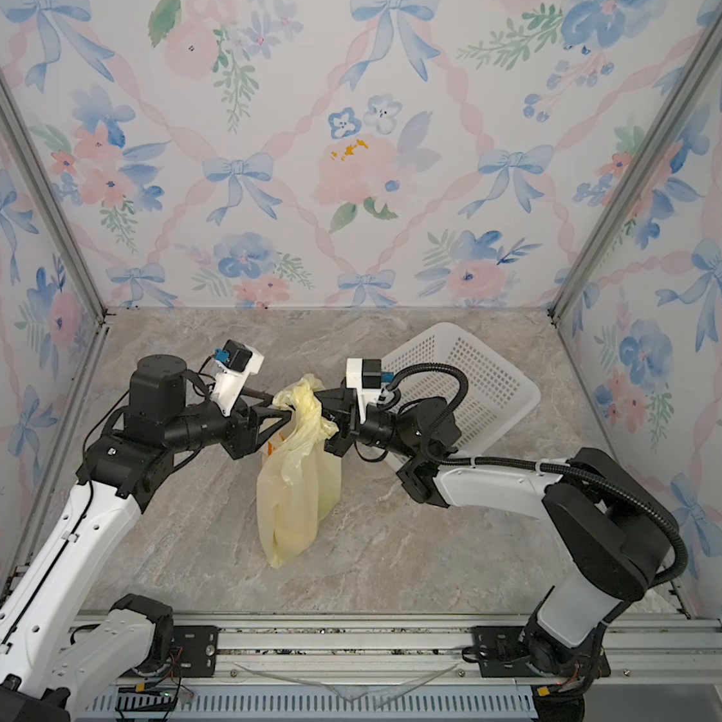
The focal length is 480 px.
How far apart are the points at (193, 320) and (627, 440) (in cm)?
102.2
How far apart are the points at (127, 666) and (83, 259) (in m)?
0.874
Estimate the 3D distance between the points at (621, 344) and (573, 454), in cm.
26.9
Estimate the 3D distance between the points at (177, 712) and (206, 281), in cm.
87.6
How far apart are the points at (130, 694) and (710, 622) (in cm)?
95.1
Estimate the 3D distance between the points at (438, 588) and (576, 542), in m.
0.400
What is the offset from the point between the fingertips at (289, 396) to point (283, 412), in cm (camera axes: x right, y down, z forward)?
-0.8, 2.1, -1.4
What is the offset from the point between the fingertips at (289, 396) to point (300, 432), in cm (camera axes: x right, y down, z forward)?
1.7, 4.8, -1.9
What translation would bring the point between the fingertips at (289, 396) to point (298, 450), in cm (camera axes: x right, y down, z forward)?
1.3, 7.0, -3.7
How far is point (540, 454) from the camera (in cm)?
98.3
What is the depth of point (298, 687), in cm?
73.0
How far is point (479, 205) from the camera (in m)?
1.049
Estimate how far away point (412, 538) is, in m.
0.878
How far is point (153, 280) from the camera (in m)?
1.209
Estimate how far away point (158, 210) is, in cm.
105.1
